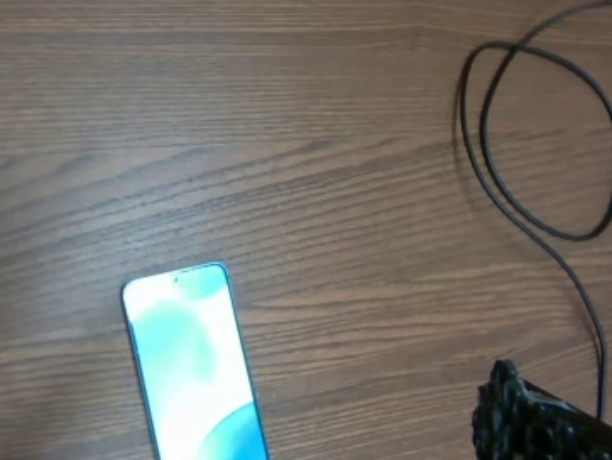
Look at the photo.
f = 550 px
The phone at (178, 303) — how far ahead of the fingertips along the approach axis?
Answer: Approx. 24.1 centimetres.
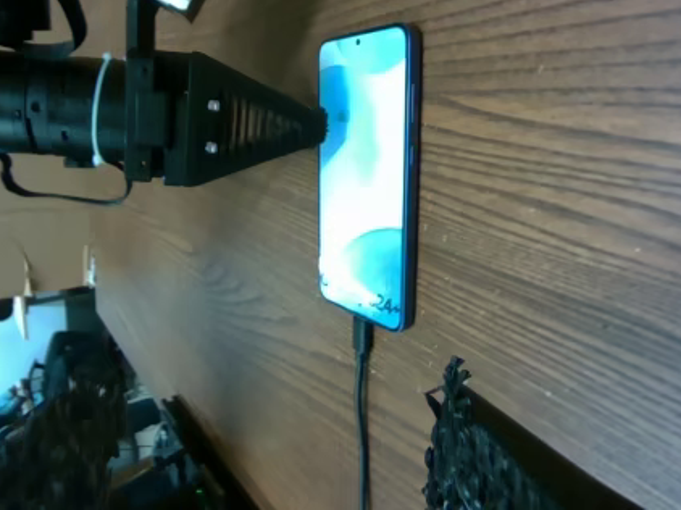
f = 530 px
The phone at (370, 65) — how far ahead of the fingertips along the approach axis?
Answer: Approx. 20.8 centimetres.
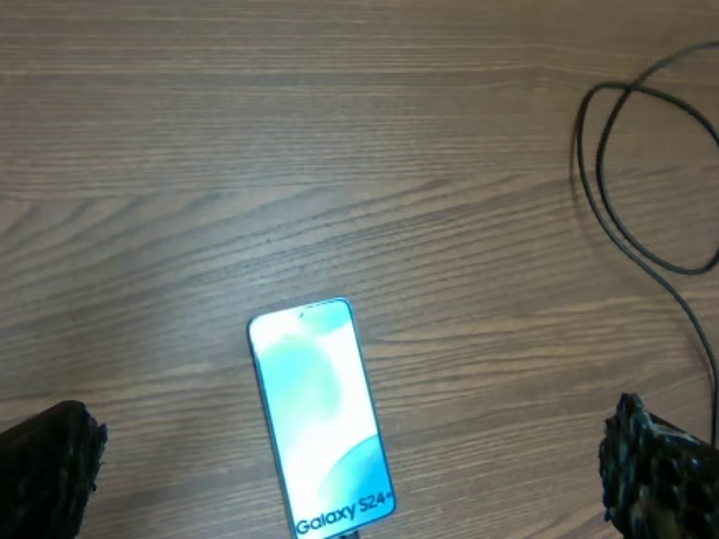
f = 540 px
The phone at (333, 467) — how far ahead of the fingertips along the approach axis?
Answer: Approx. 19.5 centimetres.
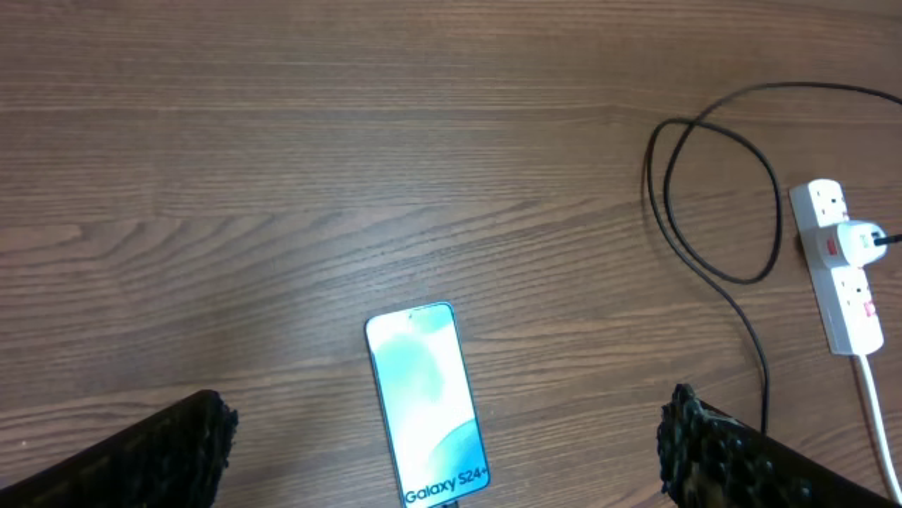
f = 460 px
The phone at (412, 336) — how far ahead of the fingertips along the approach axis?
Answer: Approx. 24.1 centimetres.
